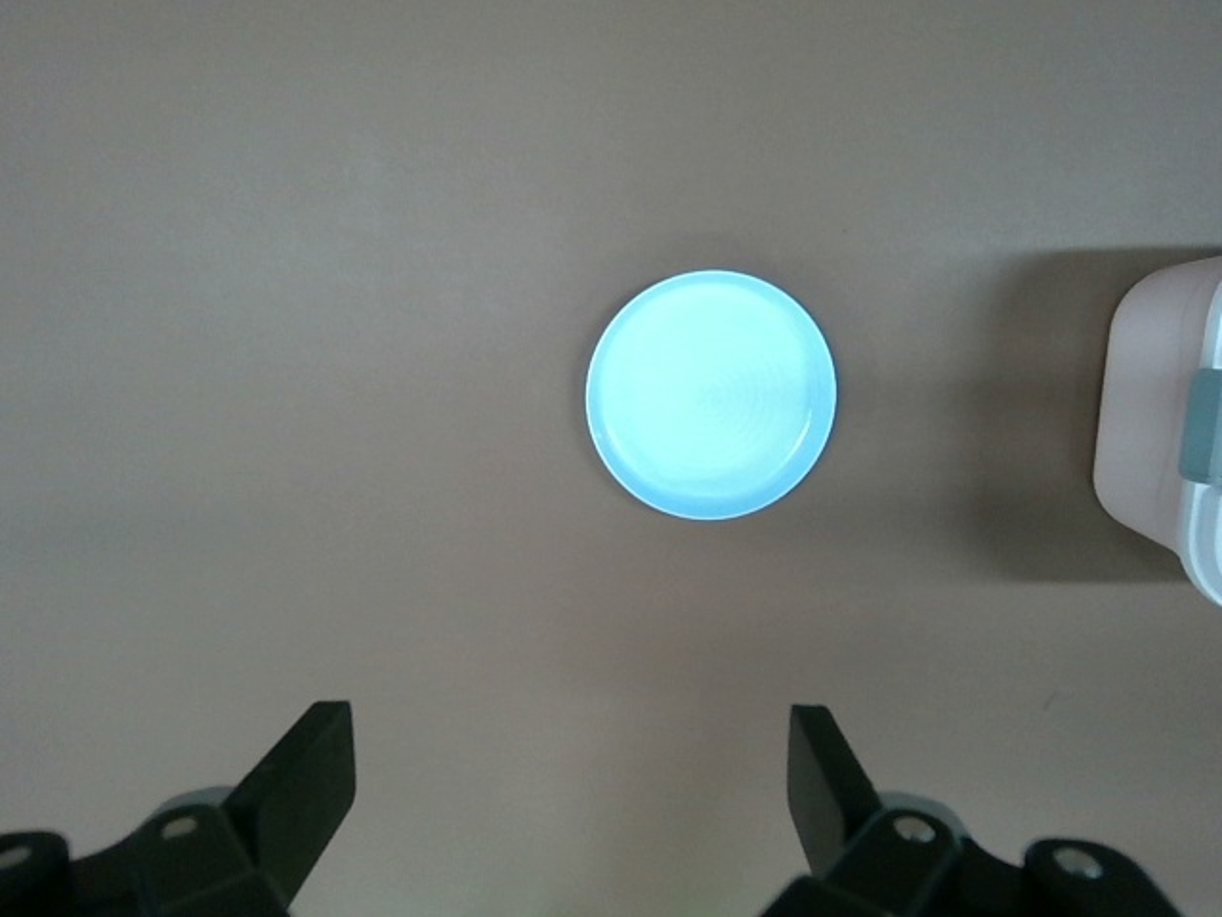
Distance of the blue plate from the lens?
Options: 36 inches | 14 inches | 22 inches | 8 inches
22 inches
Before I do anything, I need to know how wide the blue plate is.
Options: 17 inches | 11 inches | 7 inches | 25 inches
7 inches
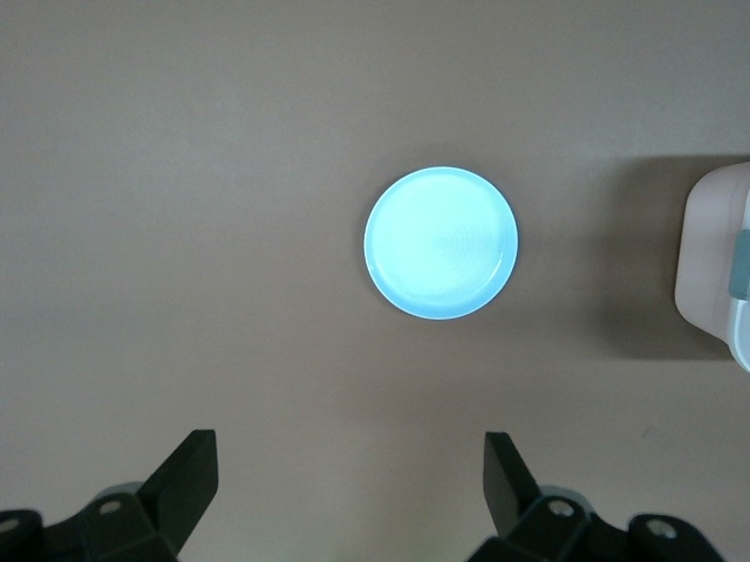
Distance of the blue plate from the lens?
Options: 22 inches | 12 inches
22 inches
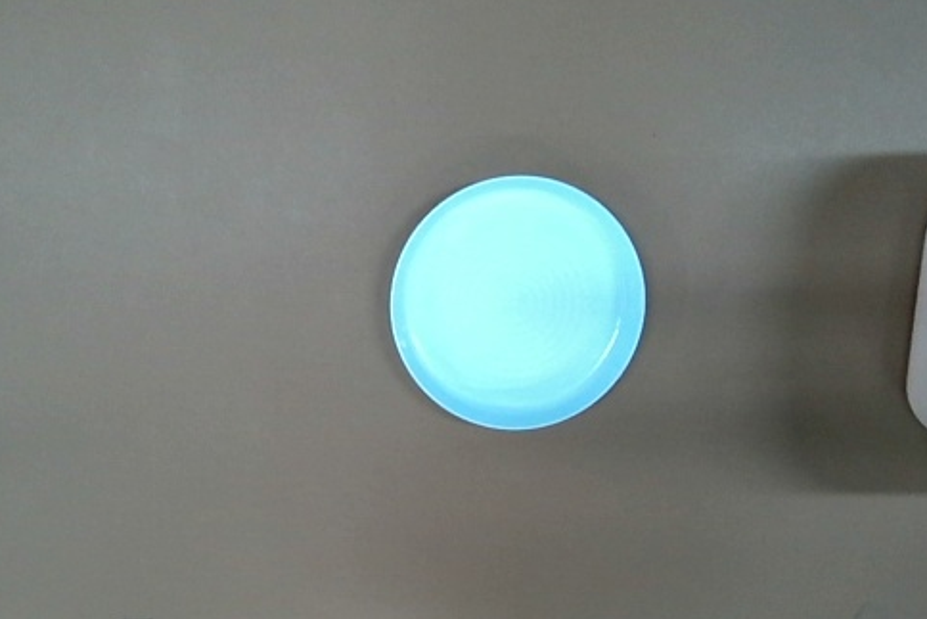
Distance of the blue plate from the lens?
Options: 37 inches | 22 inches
22 inches
